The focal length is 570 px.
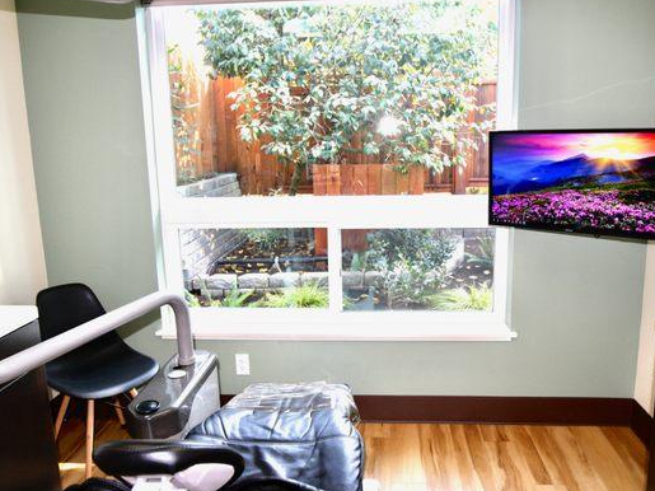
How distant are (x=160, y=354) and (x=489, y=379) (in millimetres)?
1729

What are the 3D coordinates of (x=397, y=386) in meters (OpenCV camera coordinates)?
(0.37, 0.74, 3.00)

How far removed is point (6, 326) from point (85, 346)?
0.81 m

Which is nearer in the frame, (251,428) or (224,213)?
(251,428)

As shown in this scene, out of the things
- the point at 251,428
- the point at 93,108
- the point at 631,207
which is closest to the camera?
the point at 251,428

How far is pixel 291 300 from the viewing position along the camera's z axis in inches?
124

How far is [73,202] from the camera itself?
2.94 meters

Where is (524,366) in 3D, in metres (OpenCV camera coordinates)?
(1.01, 0.62, 2.91)

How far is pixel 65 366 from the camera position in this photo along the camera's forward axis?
8.85 feet

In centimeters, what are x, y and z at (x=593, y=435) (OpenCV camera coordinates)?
(132, 95, 283)

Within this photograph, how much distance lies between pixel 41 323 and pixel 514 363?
2326mm

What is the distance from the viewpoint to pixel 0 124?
8.87 ft

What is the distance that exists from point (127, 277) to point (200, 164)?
2.29ft

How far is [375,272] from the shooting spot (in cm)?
305

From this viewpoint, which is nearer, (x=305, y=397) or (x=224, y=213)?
(x=305, y=397)

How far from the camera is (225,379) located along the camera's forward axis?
10.1 feet

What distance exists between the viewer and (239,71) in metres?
2.90

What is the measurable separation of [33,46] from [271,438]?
2.29 metres

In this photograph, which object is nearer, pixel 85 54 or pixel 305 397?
pixel 305 397

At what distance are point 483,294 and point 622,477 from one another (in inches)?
40.9

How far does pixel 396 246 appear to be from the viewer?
2994mm

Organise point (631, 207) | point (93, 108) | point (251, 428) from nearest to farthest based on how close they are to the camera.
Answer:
1. point (251, 428)
2. point (631, 207)
3. point (93, 108)

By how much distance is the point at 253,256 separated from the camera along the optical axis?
3.09 metres
